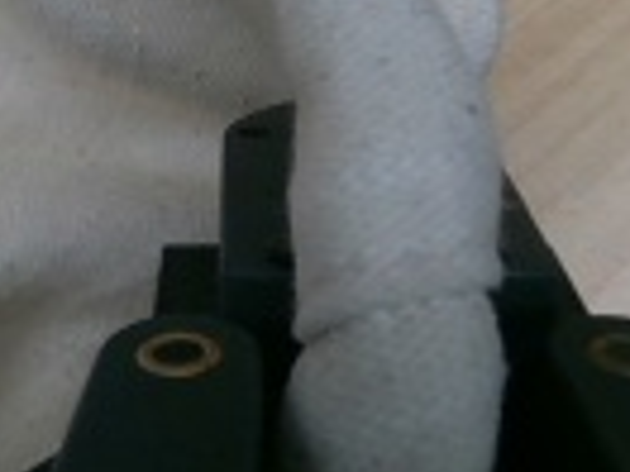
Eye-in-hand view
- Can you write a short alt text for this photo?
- A blurry close-up of pale fabric held between the dark jaws of a gripper.
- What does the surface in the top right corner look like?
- It is a light tan surface that looks like wood.
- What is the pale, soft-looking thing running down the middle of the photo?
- It looks like a folded or bunched piece of whitish fabric.
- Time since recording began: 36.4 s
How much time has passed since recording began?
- 36.4 seconds have passed since recording began.
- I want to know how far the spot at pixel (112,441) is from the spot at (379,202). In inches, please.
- about 1.1 inches
